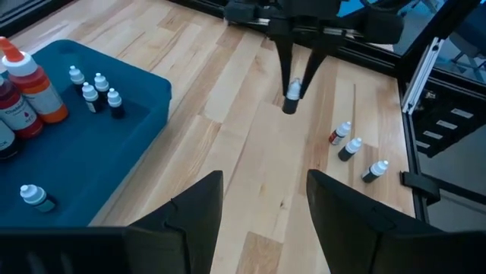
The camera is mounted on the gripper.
Input: With 0.52m more along my pointing direction, would I still be short of the small food coloring bottle at [292, 97]? Yes or no?
Output: No
Input: Does the end effector have to travel left to line up with the small food coloring bottle at [292, 97]? Yes or no?
Output: No
